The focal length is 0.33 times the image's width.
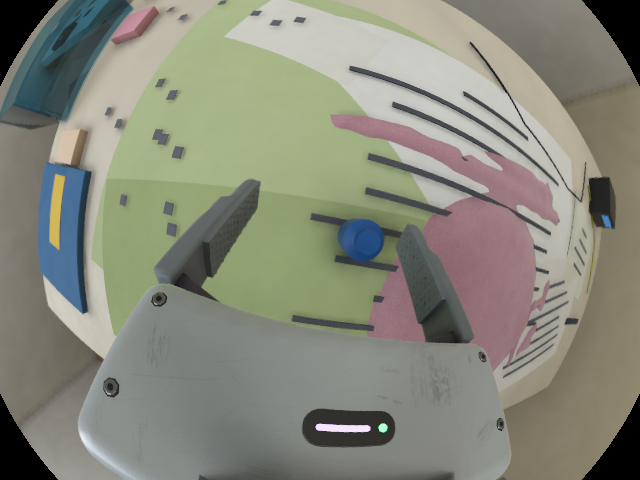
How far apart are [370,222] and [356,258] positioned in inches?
1.48

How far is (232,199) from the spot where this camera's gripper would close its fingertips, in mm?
68

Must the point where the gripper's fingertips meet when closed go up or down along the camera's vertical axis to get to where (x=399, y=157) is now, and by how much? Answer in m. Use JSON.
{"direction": "up", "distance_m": 0.085}

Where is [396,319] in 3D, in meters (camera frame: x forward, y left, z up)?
(0.247, -0.097, -0.101)

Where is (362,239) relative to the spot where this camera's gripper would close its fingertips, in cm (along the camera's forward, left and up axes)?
(4.4, -2.9, -1.6)

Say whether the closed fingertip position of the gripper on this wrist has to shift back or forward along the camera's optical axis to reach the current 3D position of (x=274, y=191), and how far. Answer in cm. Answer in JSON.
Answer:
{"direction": "forward", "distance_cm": 8.9}

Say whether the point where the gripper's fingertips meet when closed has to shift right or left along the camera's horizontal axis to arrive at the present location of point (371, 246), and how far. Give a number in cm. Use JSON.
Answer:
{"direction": "right", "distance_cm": 3.8}

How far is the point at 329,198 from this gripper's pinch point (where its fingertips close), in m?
0.098

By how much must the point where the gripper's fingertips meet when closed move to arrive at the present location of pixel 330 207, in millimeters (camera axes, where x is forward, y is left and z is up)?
(94, -3, 20)

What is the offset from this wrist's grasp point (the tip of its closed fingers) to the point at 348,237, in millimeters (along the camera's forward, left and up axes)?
(57, -18, -14)

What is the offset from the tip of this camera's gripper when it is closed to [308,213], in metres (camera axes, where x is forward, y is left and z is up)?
(0.093, 0.022, 0.013)

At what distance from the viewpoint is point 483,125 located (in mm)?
236

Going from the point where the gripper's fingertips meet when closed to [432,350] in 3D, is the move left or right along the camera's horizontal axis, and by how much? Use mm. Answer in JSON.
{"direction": "right", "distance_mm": 22}

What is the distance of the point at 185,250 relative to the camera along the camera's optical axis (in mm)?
69

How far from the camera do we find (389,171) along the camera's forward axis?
23.9 cm

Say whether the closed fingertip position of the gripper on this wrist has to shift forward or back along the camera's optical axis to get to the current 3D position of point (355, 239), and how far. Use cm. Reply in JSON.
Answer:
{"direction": "forward", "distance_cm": 4.9}

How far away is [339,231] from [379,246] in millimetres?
56

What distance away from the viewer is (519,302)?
267mm

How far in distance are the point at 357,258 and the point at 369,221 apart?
0.038 m

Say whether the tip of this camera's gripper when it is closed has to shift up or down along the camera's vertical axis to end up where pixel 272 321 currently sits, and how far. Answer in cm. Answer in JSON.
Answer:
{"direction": "down", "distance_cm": 3.6}
